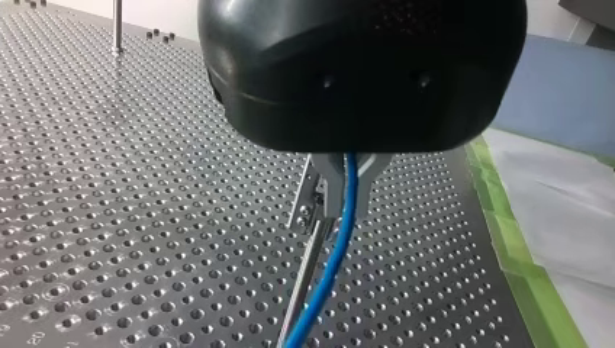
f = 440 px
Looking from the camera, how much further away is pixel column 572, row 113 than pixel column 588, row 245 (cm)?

44.4 cm

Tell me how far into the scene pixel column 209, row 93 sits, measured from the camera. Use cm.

62.8 cm

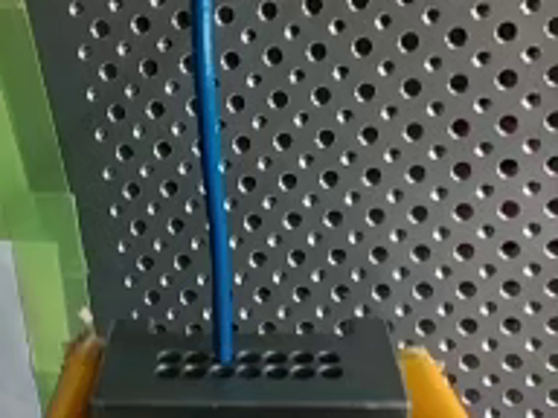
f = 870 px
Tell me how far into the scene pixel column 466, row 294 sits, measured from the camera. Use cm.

42.9 cm

